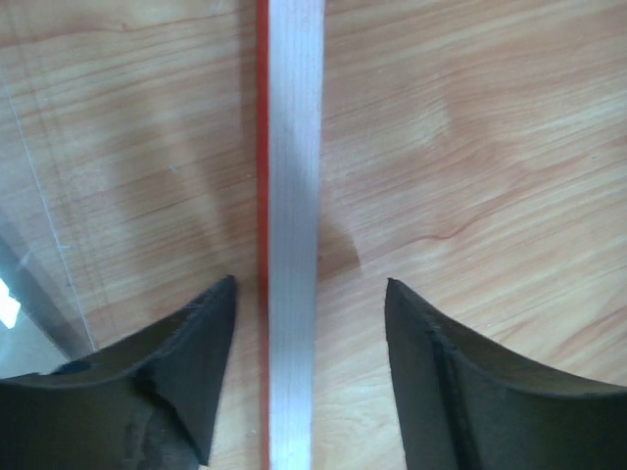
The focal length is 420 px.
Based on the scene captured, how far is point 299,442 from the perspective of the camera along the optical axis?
169mm

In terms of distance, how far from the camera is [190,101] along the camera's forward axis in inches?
5.17

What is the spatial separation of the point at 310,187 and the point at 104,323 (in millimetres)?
83

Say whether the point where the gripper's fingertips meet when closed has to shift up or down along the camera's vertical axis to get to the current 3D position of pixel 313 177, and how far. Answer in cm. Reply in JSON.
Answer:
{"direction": "up", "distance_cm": 3.7}

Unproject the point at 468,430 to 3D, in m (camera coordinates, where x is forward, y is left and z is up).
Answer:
(0.075, -0.028, -0.035)

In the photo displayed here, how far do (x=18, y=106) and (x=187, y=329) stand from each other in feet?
0.268

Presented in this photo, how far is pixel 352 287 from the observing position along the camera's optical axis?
0.553 ft

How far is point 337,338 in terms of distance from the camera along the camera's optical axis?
173 mm

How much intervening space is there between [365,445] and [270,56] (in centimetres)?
17.0

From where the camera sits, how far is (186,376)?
3.89 inches

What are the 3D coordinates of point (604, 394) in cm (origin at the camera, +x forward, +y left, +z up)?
(4.2, -2.9, -1.6)

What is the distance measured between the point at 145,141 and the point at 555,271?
7.37 inches

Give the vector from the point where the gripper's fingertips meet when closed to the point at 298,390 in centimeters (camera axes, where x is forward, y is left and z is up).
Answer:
(1.1, 0.4, -4.0)

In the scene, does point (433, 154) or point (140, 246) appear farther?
point (433, 154)

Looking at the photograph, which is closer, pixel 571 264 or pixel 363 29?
pixel 363 29

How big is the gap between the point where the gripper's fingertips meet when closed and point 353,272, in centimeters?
2.5

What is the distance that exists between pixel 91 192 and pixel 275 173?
5.7cm

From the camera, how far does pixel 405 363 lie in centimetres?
12.3

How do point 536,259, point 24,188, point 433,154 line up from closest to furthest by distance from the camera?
point 24,188
point 433,154
point 536,259

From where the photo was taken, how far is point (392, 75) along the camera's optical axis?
0.149 m

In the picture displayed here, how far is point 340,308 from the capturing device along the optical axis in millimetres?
170

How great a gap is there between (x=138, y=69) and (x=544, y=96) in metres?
0.152

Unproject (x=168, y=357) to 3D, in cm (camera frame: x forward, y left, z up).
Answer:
(8.5, 2.9, -2.5)

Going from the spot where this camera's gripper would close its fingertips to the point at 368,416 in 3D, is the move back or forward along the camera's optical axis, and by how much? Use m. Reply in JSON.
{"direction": "forward", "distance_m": 0.041}

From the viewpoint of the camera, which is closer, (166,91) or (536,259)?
(166,91)

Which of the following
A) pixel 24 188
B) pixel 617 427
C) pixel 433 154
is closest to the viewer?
pixel 617 427

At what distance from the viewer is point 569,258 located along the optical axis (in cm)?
20.1
